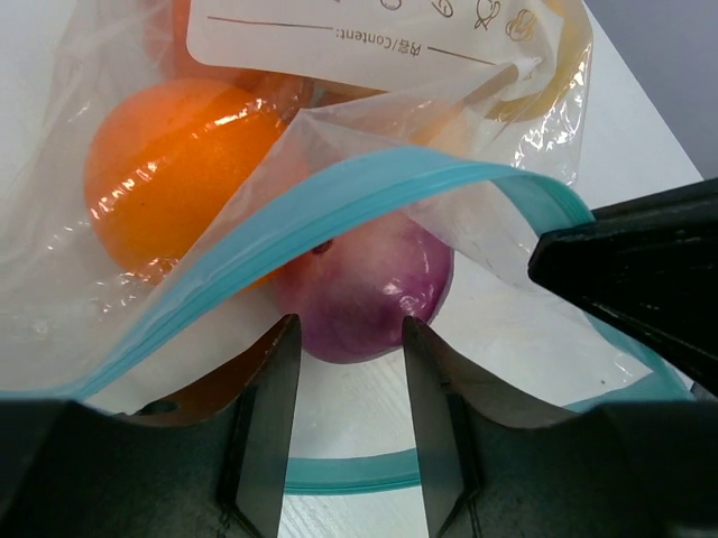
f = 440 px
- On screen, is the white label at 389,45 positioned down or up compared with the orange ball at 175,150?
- Up.
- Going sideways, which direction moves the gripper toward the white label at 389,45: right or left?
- Right.
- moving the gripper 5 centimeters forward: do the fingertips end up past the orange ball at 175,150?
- Yes.
